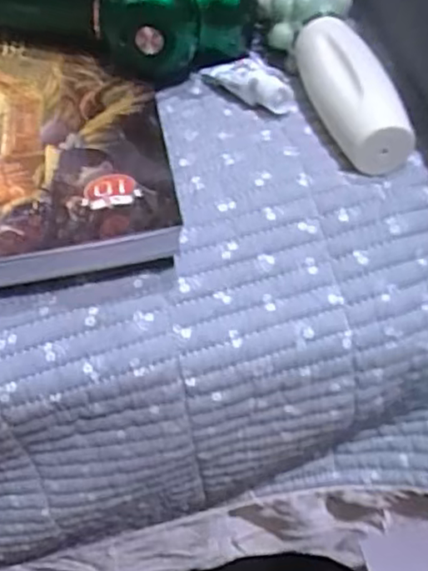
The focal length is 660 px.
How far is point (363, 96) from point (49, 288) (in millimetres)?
137

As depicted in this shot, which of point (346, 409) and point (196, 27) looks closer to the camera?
point (346, 409)

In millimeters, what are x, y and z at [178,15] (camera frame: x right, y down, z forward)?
(-16, -121, 293)

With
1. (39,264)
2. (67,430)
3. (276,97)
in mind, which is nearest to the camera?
(39,264)

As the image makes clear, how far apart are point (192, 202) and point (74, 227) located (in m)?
0.049

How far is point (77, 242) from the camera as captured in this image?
8.61 inches

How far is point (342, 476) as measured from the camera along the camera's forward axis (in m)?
0.316

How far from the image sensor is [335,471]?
0.315 metres

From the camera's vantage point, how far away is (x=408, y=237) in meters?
0.245

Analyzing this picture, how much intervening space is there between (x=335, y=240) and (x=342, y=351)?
0.136 ft

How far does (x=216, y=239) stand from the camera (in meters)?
0.243

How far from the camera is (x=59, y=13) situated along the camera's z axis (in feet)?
1.036

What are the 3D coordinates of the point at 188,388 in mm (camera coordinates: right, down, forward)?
(-9, 36, 236)

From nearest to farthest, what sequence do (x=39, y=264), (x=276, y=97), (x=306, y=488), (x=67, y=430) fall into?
(x=39, y=264) → (x=67, y=430) → (x=276, y=97) → (x=306, y=488)

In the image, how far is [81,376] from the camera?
22.9 cm

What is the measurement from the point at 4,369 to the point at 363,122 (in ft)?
0.515

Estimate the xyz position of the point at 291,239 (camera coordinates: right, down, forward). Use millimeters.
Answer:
(29, -17, 246)

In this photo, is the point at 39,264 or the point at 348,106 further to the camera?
the point at 348,106

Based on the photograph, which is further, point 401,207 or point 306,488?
point 306,488

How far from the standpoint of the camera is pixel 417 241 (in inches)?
9.68

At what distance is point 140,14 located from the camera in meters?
0.293

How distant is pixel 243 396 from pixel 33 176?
0.115 metres

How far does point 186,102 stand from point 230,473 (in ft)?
0.546
